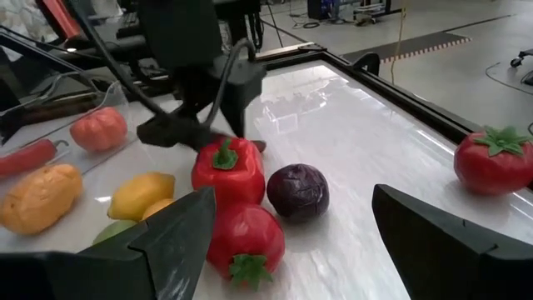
- Give the lateral move that would center the gripper on the tomato @ (493, 161). (in mm)
- Something like 196 millimetres to the right.
- Is the dark purple round vegetable @ (296, 187) less than 240 millimetres from the gripper's fingertips? (yes/no)
- Yes
- Along the gripper's axis, how far is the red pepper @ (228, 166) ahead of the jaws, in mm?
- About 151 millimetres along the axis.
- Looking at the image, does the red pepper @ (228, 166) sit to the right of the end effector? (yes/no)
- No
- How deep is the tomato @ (493, 161) relative to the fingertips, in the gripper's pointing direction, in mm?
- I'd say 137 millimetres.
